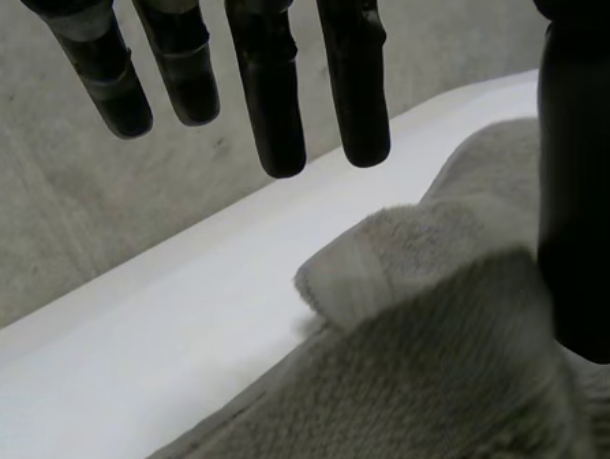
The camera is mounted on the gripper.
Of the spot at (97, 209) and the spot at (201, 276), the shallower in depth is the spot at (201, 276).
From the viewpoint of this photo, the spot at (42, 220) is 0.60 m away.
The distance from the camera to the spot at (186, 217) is 0.69 m.
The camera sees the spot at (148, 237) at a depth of 0.66 m.
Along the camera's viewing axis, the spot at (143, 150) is 0.66 m out.
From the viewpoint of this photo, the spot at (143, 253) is 0.65 m away.
